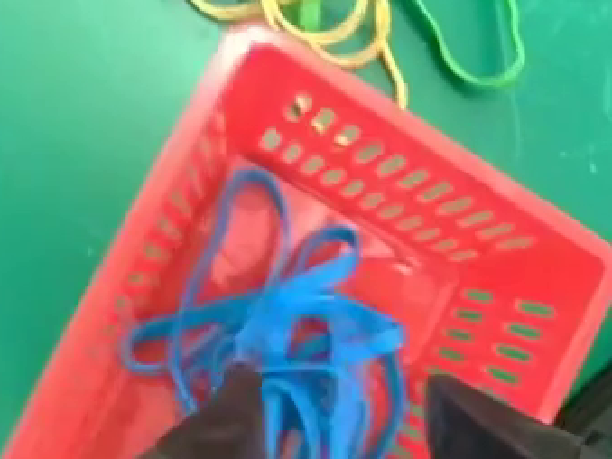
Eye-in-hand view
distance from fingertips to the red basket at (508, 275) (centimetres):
8.7
